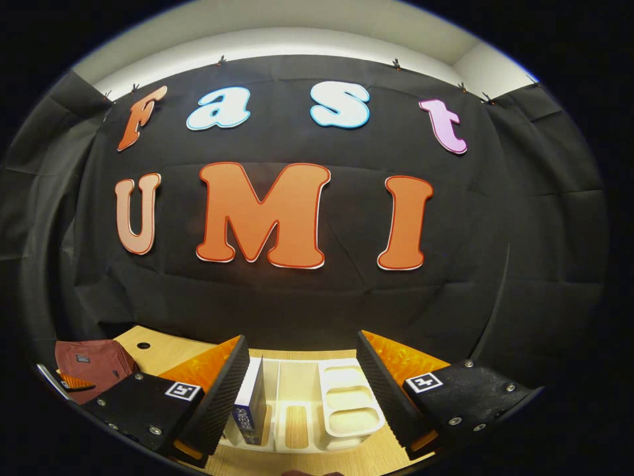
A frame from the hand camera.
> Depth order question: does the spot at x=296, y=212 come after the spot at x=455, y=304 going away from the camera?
no
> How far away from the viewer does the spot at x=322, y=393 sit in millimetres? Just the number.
280
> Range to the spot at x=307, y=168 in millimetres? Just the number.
516
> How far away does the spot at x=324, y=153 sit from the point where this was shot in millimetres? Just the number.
521
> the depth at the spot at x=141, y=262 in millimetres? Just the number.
543
